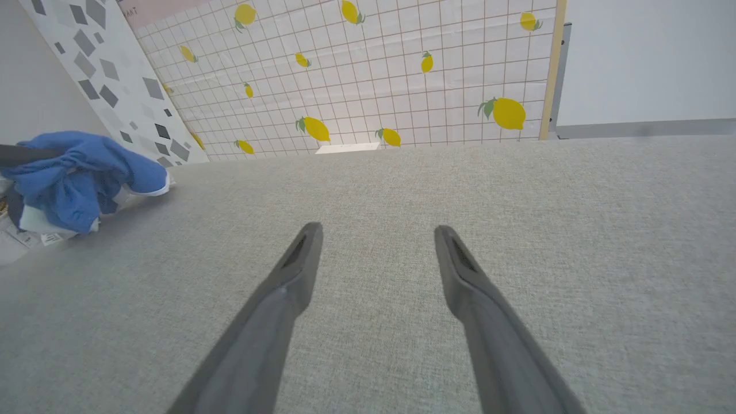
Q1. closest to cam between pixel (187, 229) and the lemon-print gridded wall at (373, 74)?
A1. Pixel (187, 229).

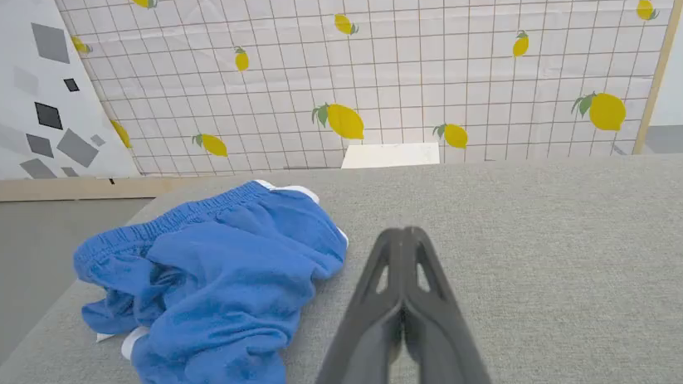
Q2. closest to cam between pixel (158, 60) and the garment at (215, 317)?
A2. The garment at (215, 317).

